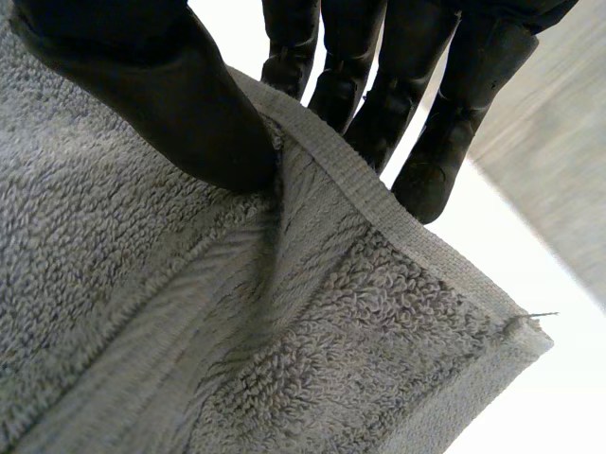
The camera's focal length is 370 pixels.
Q1. Is it pixel column 571, row 63 or pixel column 511, row 410 that's closer to the camera?
A1. pixel column 511, row 410

Q2. What's nearer the camera in this picture, pixel column 566, row 376 or pixel column 589, row 253?
A2. pixel column 566, row 376

Q3. Calculate the distance from pixel column 490, row 243 to pixel column 571, row 63.
A3. approx. 250 mm

Q4. In this photo, does pixel column 560, row 182 lie less than 1000 mm from the point the shot was taken from?
A4. yes

Q5. Distance of pixel column 490, row 243 from the lens?
A5. approx. 464 mm

